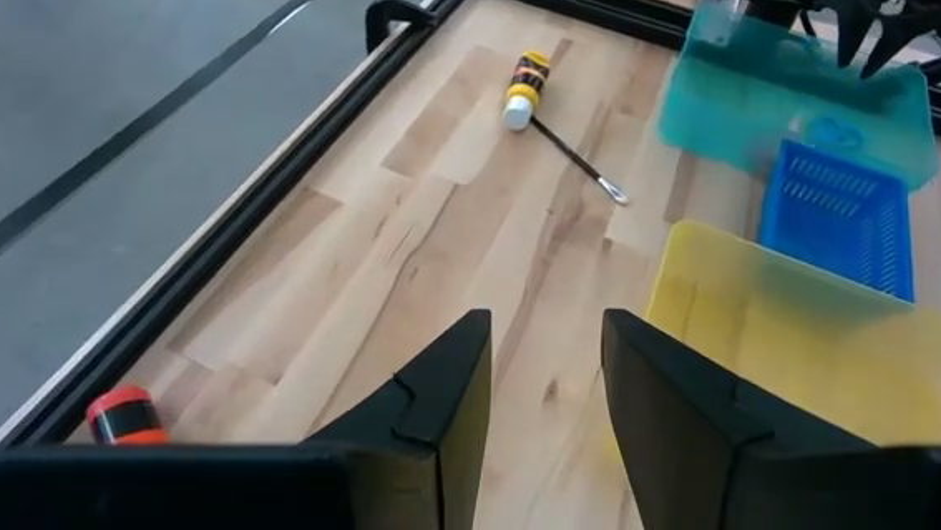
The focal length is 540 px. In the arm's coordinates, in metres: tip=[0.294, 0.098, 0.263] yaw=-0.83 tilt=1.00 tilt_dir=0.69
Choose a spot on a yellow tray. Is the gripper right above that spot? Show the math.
Yellow tray: at (897, 371)
Where the gripper would land: below the image
Gap right in the image ≈ 0.330 m
Gap up in the image ≈ 0.122 m
Image right, in the arm's axes = (cos(yaw), sin(yaw)) = (cos(-0.83), sin(-0.83)) = (0.675, -0.738)
Image up, in the arm's axes = (-sin(yaw), cos(yaw)) = (0.738, 0.675)
Move = gap right × image right + gap up × image up = 0.330 × (0.675, -0.738) + 0.122 × (0.738, 0.675) = (0.313, -0.161) m
Target = tip + move = (0.294, 0.098) + (0.313, -0.161) = (0.607, -0.063) m
Distance to move = √(0.313² + (-0.161)²) = 0.352 m
Lined up (within 0.02 m)? 0.352 ≥ 0.02, so no
